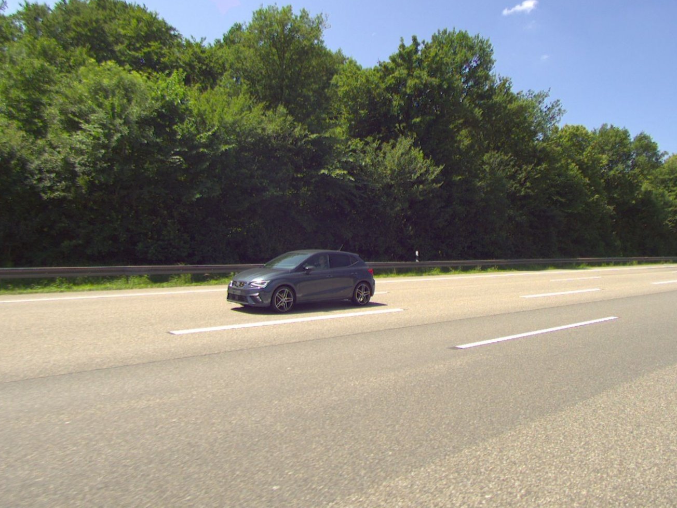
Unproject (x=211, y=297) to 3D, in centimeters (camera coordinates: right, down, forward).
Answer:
(-367, 120, 1478)

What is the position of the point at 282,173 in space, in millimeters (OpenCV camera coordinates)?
(-2998, -4094, 27231)

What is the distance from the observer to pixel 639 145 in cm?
6210

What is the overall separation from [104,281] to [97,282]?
1.17 feet

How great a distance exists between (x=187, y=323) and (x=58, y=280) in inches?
511

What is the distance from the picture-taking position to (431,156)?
36.1 meters

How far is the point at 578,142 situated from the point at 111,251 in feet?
163

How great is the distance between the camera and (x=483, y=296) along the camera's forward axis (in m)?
16.2

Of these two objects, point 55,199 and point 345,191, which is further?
point 345,191

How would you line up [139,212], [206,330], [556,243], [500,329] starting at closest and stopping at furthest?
1. [206,330]
2. [500,329]
3. [139,212]
4. [556,243]

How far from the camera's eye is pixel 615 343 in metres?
8.36

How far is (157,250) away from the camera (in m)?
23.8

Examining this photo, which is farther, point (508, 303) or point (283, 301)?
point (508, 303)

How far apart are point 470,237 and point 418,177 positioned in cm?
970

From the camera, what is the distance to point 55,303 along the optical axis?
12999 millimetres

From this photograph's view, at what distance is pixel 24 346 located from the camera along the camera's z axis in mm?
7554

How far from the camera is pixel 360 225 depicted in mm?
33309

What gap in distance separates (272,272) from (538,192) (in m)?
38.3

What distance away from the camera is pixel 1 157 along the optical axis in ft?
63.8

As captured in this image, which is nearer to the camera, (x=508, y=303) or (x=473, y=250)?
(x=508, y=303)

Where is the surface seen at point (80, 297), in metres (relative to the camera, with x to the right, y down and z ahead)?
(-7.32, 1.20, 14.52)

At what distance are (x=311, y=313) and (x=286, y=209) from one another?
1790 cm

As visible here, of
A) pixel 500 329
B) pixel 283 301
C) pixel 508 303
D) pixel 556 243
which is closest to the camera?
pixel 500 329
